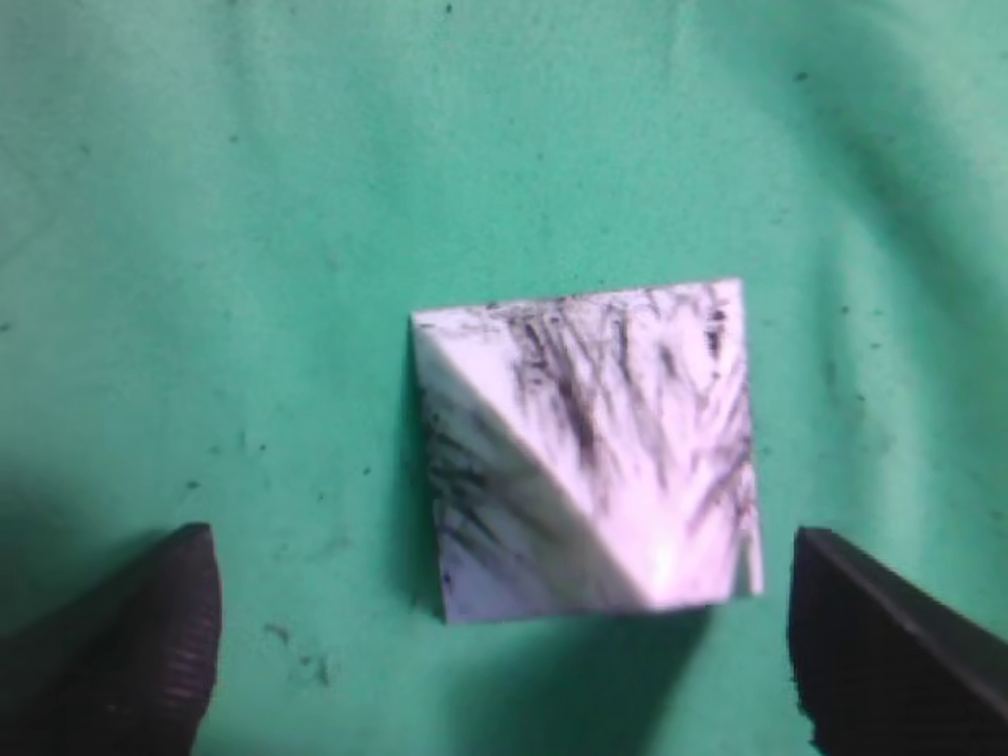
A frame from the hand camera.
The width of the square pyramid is 6 cm.
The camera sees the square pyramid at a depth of 14 cm.
